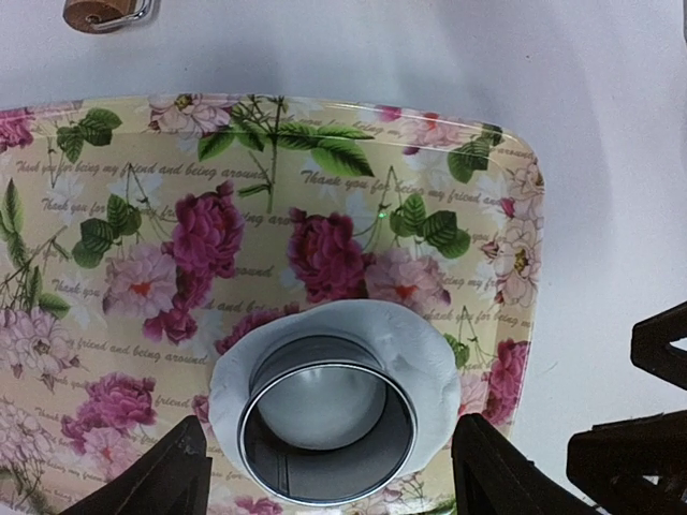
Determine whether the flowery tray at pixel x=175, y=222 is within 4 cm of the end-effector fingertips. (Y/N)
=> N
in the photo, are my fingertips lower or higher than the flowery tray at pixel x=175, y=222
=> lower
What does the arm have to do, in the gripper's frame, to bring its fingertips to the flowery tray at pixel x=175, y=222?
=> left: 6.2 cm; up: 4.0 cm; forward: 6.2 cm
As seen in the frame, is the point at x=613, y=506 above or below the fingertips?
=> below
